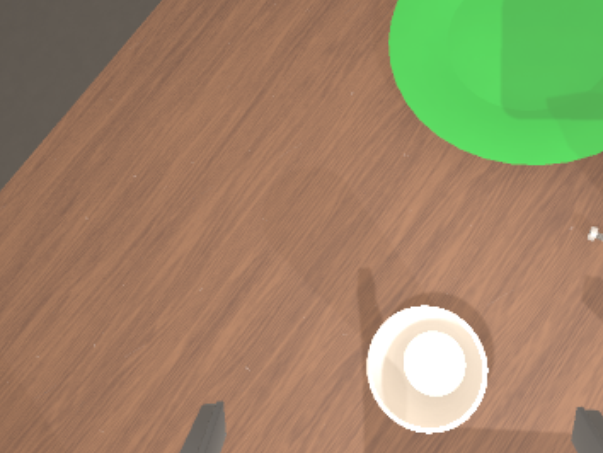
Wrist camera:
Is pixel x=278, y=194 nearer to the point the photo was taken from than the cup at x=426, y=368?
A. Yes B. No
B.
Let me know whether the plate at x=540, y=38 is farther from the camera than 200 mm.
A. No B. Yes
B.
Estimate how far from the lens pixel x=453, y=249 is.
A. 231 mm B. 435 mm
B.
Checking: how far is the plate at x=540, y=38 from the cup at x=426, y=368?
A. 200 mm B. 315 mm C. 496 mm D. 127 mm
B.
